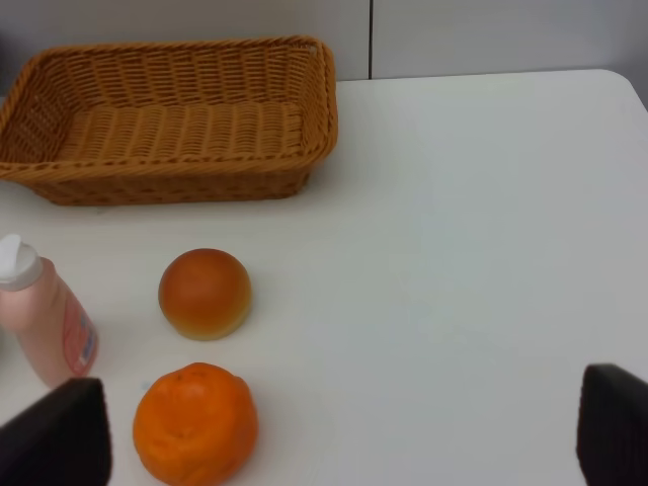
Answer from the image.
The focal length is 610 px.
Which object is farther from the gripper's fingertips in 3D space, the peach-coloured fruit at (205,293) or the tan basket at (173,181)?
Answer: tan basket
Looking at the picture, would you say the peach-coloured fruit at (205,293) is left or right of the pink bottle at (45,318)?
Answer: right
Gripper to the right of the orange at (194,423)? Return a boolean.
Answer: true
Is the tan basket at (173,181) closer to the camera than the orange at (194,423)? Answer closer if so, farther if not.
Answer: farther
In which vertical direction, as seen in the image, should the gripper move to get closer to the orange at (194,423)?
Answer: down
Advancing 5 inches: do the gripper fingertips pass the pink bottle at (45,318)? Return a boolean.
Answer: false
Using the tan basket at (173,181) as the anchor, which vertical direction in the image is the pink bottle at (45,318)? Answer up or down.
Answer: down
